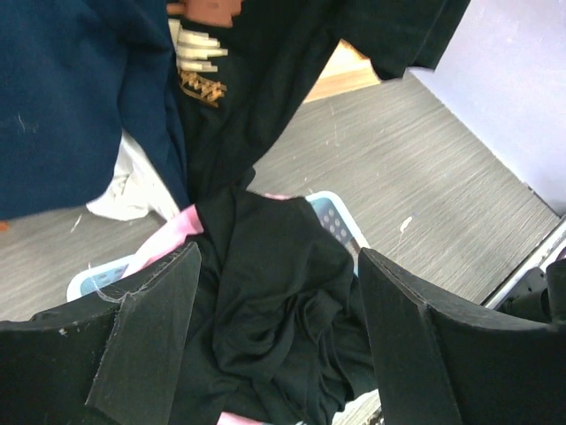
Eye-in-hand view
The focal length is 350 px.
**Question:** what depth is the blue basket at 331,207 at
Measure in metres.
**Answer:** about 0.413 m

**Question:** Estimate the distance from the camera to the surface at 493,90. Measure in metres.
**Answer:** about 0.659 m

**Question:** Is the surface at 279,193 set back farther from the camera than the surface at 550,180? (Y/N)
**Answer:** N

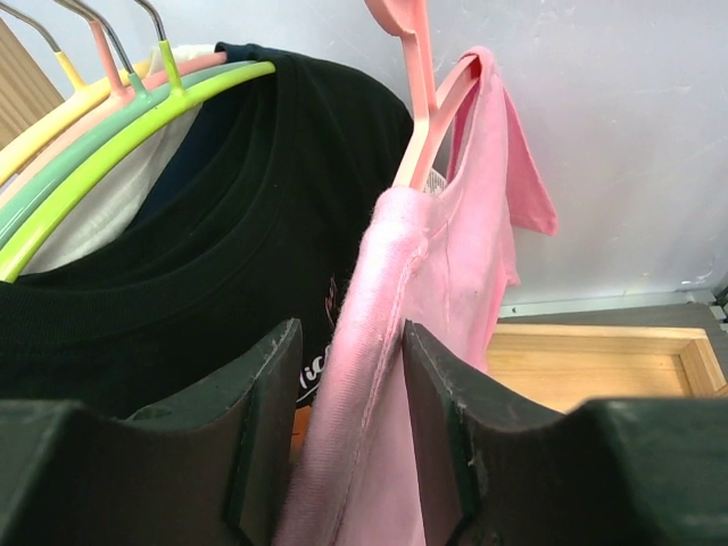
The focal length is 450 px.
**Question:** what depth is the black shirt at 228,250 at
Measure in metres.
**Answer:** about 0.217 m

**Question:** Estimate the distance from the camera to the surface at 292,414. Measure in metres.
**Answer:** about 0.128 m

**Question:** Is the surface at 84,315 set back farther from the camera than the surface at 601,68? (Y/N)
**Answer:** N

